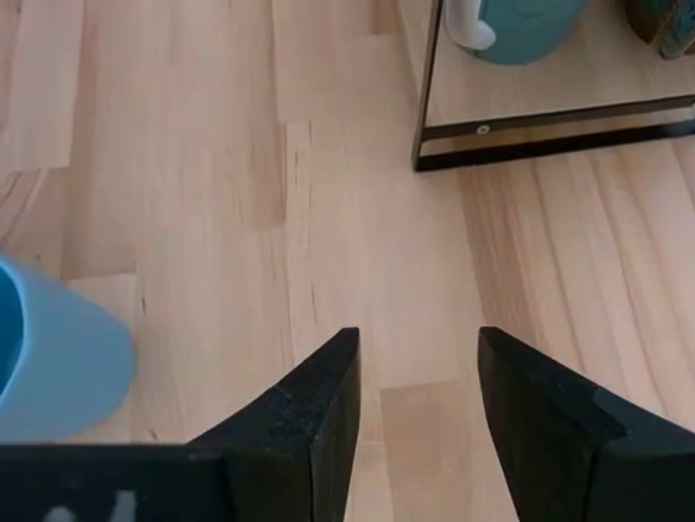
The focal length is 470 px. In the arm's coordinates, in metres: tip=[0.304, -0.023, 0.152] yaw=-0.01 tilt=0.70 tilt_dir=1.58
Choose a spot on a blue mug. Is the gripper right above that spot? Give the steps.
Blue mug: at (0, 348)
Going straight down, the gripper lands at: (405, 397)
Offset right in the image ≈ -0.222 m
Offset up in the image ≈ 0.024 m
Image right, in the arm's axes = (cos(yaw), sin(yaw)) = (cos(-0.01), sin(-0.01)) = (1.000, -0.010)
Image up, in the arm's axes = (-sin(yaw), cos(yaw)) = (0.010, 1.000)
Move = offset right × image right + offset up × image up = -0.222 × (1.000, -0.010) + 0.024 × (0.010, 1.000) = (-0.222, 0.026) m
New position = tip + move = (0.304, -0.023) + (-0.222, 0.026) = (0.082, 0.003) m
Distance to move = √((-0.222)² + 0.026²) = 0.224 m
Lined up (within 0.02 m)? 0.224 ≥ 0.02, so no
